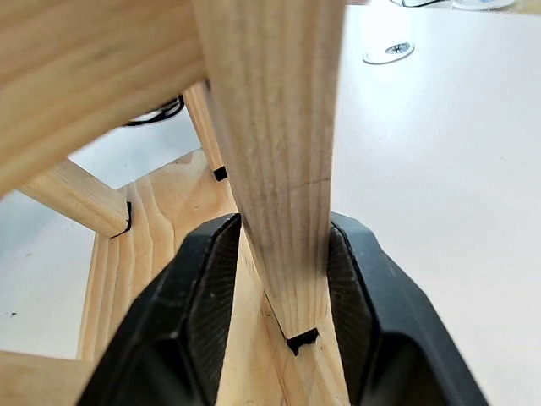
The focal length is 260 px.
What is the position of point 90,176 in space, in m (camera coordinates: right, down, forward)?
(-0.159, -0.028, 0.218)

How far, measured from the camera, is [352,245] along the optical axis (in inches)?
2.80

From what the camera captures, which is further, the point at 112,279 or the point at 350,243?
the point at 112,279

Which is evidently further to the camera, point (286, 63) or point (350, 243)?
point (350, 243)

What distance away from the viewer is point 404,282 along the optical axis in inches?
2.39

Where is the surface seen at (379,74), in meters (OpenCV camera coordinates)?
(0.119, -0.158, 0.303)

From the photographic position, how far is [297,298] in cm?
10.1

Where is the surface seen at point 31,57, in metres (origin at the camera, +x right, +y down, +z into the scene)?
(-0.041, -0.026, 0.042)

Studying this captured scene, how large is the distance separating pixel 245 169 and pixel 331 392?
112 millimetres

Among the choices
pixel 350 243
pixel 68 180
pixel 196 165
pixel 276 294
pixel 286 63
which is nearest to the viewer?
pixel 286 63

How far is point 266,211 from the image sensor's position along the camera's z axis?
0.072m

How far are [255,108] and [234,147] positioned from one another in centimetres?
1.0

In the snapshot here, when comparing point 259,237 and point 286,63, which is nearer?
point 286,63

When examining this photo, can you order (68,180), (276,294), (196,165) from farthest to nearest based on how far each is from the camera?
1. (196,165)
2. (68,180)
3. (276,294)

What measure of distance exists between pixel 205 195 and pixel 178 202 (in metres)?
0.028

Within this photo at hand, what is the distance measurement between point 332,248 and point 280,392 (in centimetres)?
8.6

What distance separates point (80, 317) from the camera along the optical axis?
187mm

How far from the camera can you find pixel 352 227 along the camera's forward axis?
0.262 ft

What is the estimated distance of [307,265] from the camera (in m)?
0.089

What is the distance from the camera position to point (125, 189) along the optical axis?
0.279 meters

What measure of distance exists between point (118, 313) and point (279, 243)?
0.533ft

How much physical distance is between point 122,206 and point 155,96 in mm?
227

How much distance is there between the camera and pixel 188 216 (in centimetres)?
22.4
